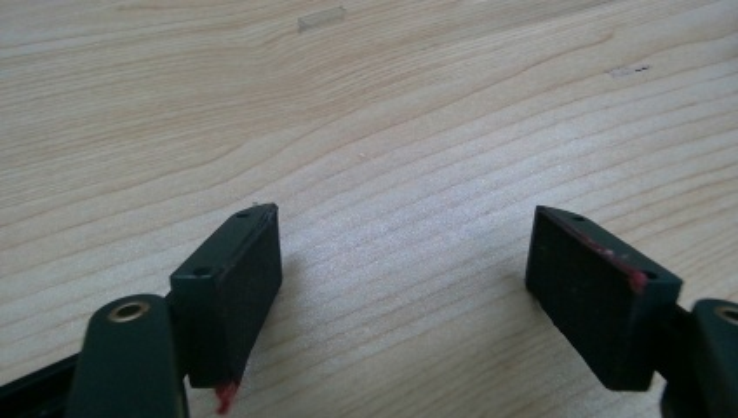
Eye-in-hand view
> How much is the distance from the surface at x=237, y=330 to the surface at x=592, y=272, in cm? Tell me briefly.
Approximately 6.6 cm.
> Hey, which is nearer the camera, the surface at x=256, y=274 or the surface at x=148, y=249? Tell me briefly.
The surface at x=256, y=274.
> between the surface at x=507, y=293 and the surface at x=592, y=272 which is further from camera
Tell me briefly.
The more distant is the surface at x=507, y=293.
> Estimate depth: the surface at x=590, y=337. Measure in cm. Tell me briefly.
Around 7.1 cm.
> What distance is the surface at x=502, y=302 from the camera at, in cm? Tell me briefly.
10.4 cm or so.
